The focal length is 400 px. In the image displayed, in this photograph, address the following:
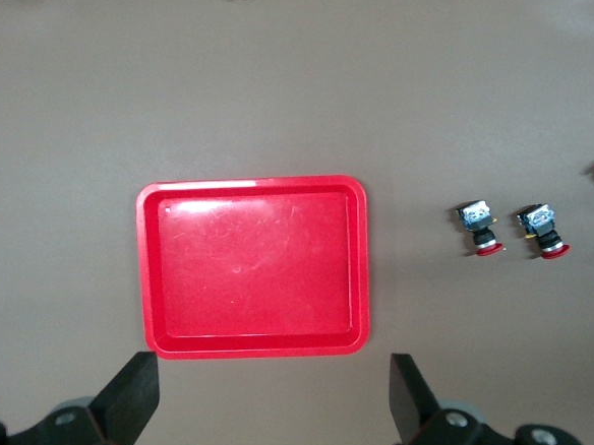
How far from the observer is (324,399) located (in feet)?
2.009

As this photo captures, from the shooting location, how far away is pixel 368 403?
2.009 ft

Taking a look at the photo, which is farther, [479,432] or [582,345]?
[582,345]

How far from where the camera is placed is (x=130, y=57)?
581 mm

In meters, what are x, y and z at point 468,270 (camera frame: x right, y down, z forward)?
(0.262, 0.074, 0.599)

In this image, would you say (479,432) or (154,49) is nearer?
(479,432)

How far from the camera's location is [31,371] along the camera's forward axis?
61.3cm

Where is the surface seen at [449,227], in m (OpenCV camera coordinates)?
(0.231, 0.007, 0.595)

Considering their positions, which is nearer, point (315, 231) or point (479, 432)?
point (479, 432)

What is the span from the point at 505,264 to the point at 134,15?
66.6 centimetres

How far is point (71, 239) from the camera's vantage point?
598mm

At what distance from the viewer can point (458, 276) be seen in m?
0.600

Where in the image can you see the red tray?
(253,185)

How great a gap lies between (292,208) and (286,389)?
0.283 m

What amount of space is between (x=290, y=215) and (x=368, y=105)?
0.658 feet

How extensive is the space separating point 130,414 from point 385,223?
20.02 inches

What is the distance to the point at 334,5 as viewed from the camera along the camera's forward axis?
0.574 metres

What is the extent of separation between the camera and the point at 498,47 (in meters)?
0.576
